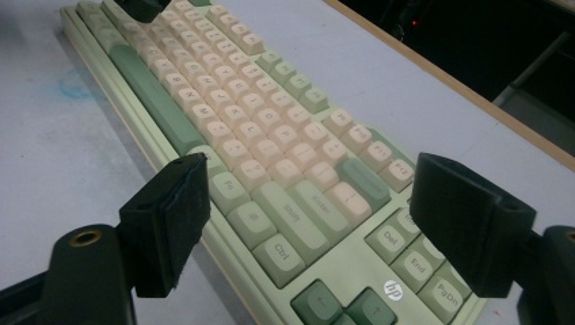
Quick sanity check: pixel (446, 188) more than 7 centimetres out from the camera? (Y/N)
Y
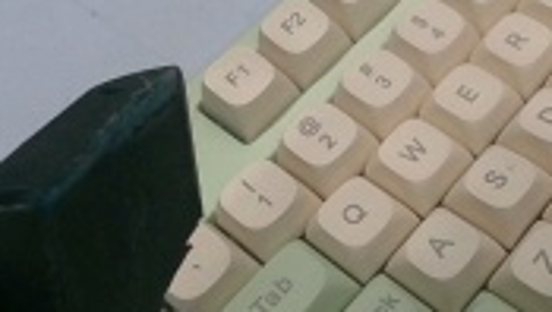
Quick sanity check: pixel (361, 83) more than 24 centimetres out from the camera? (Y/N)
N
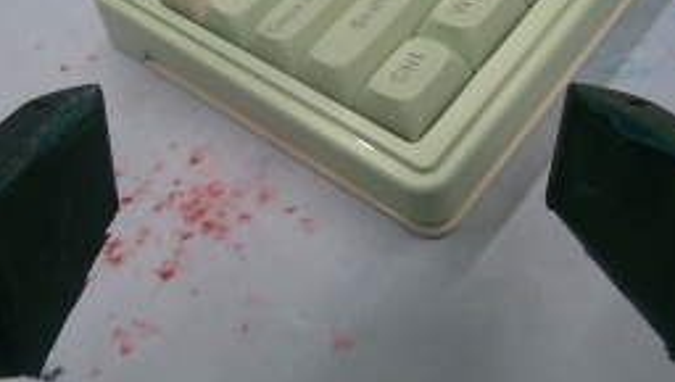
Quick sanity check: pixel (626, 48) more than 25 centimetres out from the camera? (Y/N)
N
